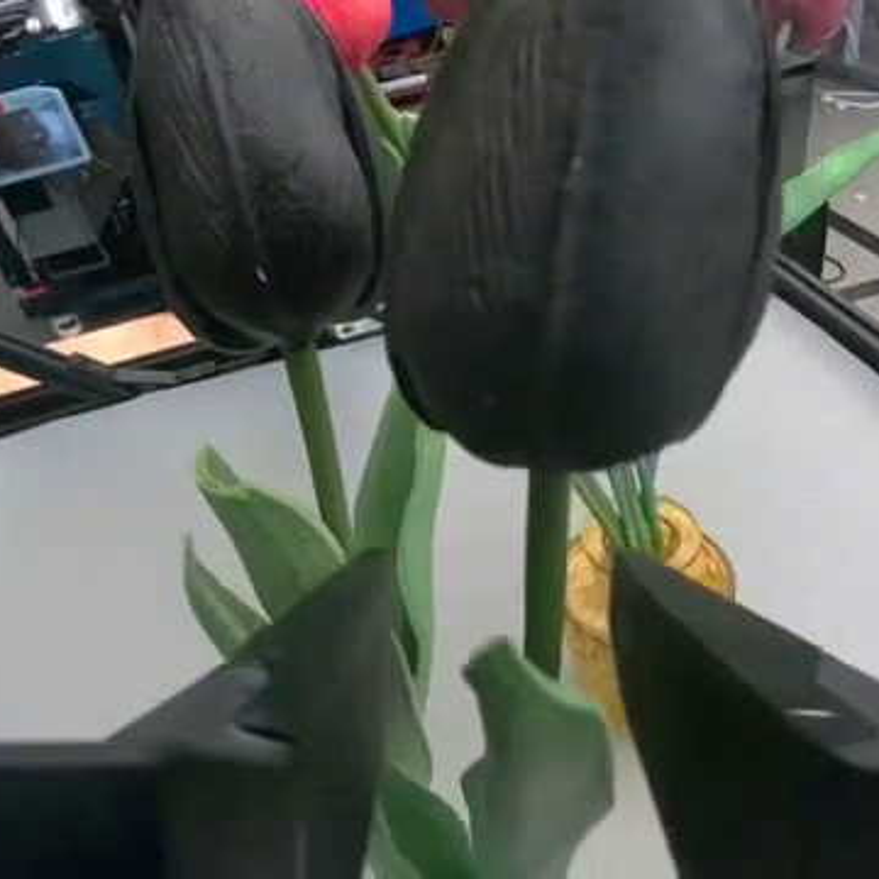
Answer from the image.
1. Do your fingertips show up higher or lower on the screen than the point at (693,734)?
higher
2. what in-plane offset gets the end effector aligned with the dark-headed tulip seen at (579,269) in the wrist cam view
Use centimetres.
0.4 to the right / 4.5 up
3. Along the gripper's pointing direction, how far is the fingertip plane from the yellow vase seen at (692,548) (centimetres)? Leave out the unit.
18.2
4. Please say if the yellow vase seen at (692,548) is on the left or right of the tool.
right
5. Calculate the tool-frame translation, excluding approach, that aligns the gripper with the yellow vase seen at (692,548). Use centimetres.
9.2 to the right / 9.3 down
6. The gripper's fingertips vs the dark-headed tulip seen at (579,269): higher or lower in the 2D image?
lower
